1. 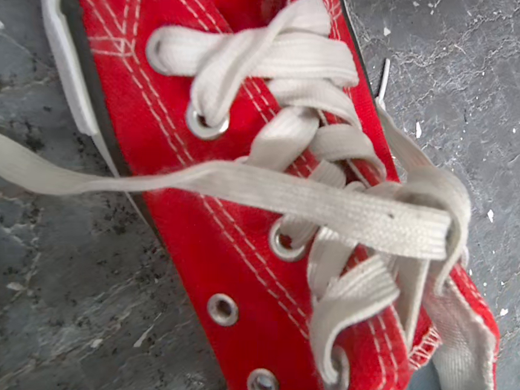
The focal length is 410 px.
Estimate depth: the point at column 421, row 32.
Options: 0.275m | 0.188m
0.188m
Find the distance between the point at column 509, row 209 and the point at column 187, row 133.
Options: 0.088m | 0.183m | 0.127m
0.183m
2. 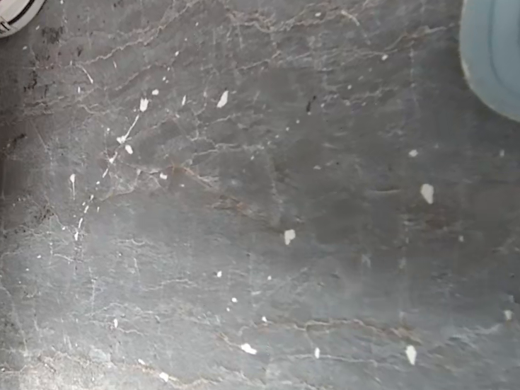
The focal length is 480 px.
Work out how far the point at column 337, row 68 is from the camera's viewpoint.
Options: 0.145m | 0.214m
0.214m
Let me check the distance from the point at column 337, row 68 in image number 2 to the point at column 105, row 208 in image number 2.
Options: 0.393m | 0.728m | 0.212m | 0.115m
0.115m
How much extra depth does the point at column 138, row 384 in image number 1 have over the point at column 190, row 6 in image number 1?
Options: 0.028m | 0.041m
0.028m
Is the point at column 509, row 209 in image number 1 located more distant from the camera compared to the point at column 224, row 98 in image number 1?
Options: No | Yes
Yes
